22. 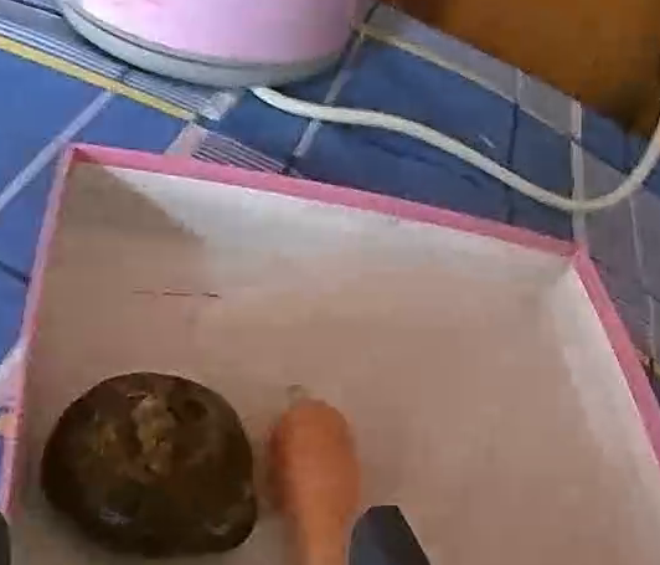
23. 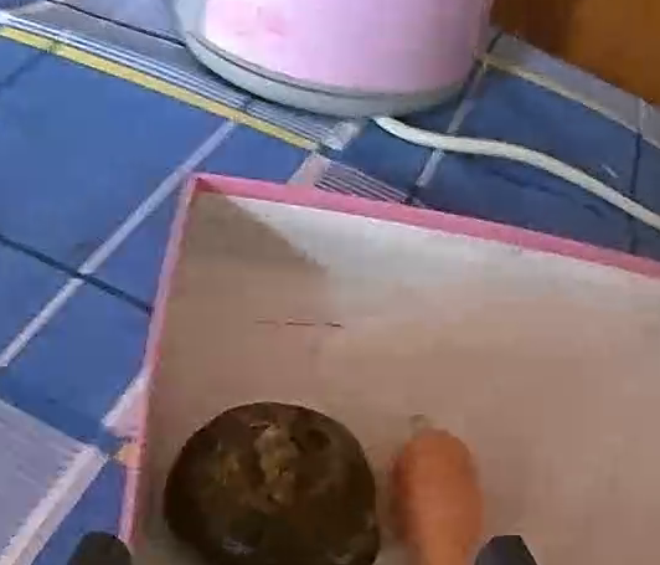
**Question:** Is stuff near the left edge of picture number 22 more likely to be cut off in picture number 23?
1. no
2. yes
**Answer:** 1

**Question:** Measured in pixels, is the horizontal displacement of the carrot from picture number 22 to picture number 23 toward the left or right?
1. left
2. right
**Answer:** 2

